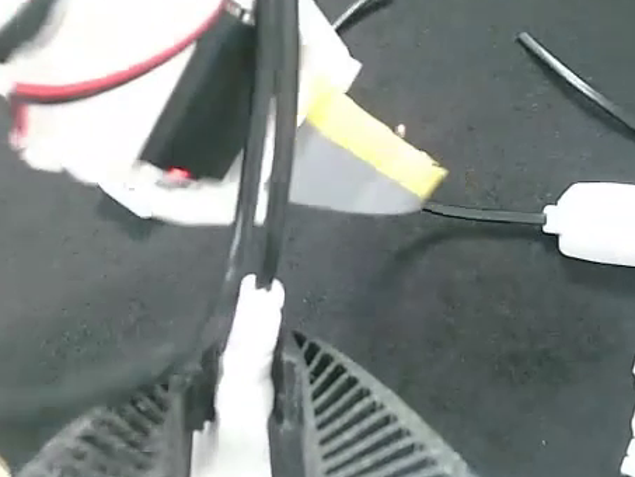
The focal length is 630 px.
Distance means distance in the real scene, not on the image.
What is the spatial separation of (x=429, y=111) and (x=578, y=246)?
8.9 cm

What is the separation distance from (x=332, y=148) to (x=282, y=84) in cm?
3.0

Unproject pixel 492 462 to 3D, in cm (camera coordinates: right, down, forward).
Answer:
(6.5, 8.3, 24.2)

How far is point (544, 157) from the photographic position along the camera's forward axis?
0.966ft

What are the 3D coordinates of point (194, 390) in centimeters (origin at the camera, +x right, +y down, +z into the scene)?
(-2.2, 2.7, 11.0)

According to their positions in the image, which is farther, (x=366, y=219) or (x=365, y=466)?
(x=366, y=219)

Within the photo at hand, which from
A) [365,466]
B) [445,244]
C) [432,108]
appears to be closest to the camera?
[365,466]

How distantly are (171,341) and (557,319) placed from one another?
0.156 meters

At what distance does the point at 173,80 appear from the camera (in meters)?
0.114

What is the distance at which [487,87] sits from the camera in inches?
12.14

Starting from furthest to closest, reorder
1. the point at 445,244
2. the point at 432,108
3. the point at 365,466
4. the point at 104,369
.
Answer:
the point at 432,108 → the point at 445,244 → the point at 104,369 → the point at 365,466

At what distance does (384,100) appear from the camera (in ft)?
0.994

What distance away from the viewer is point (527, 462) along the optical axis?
9.55 inches

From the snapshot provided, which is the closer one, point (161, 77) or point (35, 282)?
point (161, 77)

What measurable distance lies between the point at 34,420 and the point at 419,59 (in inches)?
9.22

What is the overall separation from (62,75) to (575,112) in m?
0.258

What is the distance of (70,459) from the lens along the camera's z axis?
0.088 metres

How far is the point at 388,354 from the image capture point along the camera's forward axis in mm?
256

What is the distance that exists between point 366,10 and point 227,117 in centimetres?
22.5

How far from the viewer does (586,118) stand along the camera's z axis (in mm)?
304

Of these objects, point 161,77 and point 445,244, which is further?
point 445,244

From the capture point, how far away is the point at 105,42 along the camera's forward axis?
107 millimetres

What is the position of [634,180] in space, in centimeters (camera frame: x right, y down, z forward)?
(13.9, -2.6, 29.2)
